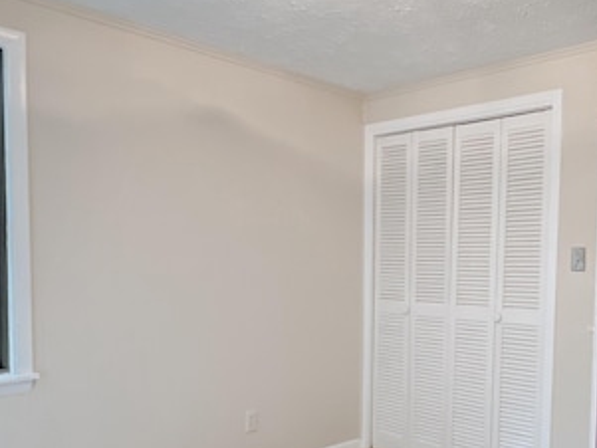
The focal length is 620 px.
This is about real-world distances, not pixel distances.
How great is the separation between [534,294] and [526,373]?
1.46 feet

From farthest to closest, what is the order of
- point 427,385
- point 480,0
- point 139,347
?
1. point 427,385
2. point 139,347
3. point 480,0

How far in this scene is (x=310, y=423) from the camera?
3817mm

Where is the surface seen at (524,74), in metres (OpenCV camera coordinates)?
(1.22, -0.80, 3.33)

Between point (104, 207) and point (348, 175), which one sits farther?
point (348, 175)

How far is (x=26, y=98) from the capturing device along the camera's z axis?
2866 mm

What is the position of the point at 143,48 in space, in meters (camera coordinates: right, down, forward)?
(-0.70, -0.81, 3.22)

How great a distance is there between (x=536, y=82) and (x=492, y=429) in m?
1.94

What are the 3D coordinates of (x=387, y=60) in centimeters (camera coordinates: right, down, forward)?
(50, -87, 347)

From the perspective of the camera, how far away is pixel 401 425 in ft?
12.7

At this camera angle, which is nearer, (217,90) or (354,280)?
(217,90)

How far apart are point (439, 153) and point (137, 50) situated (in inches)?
67.8

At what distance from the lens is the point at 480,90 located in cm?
353

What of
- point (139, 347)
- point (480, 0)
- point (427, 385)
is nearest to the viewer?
point (480, 0)

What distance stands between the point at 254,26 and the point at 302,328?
171 centimetres

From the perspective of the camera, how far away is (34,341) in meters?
2.83

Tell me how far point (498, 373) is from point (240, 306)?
1514mm

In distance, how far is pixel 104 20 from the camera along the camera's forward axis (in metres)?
3.09

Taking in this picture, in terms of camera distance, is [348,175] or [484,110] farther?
[348,175]

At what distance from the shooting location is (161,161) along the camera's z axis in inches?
128

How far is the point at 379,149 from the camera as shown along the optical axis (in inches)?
163

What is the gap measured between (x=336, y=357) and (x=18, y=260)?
196 centimetres

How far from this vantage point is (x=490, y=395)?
3400mm
